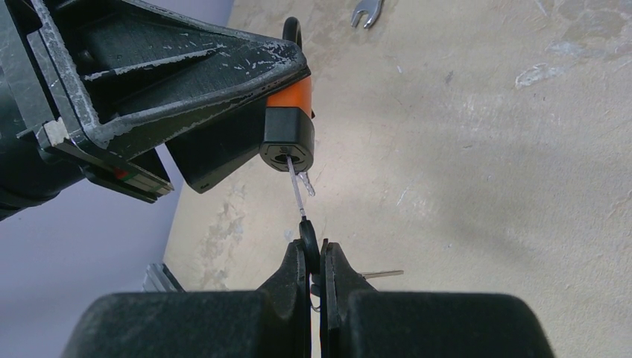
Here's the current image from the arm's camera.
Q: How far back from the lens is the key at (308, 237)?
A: Looks like 13.1 centimetres.
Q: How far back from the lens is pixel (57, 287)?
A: Looks like 56.0 centimetres.
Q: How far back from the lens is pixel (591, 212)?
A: Looks like 18.9 centimetres.
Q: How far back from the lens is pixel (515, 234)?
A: Looks like 21.5 centimetres.
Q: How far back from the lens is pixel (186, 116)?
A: Looks like 11.9 centimetres.
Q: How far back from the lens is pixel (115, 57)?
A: Looks like 12.5 centimetres.
